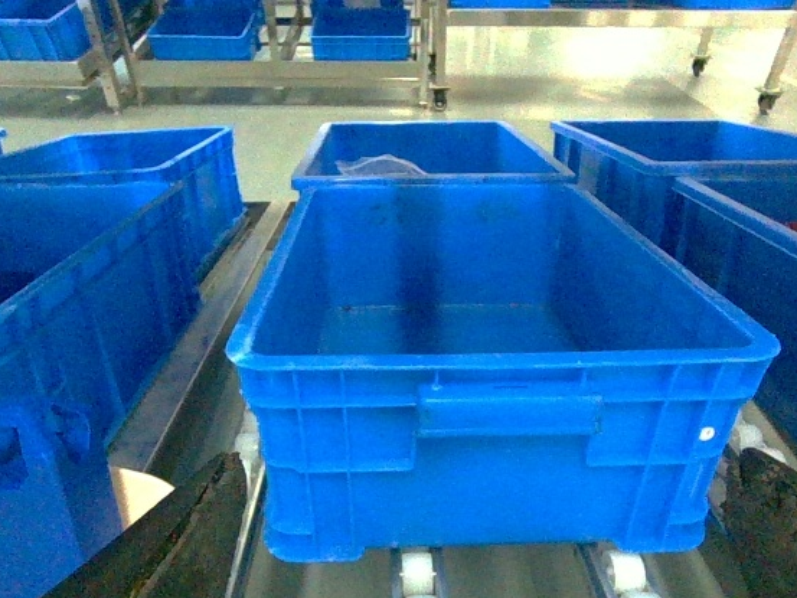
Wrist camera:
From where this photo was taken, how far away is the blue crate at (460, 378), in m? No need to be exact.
0.32
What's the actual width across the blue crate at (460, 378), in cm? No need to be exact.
30
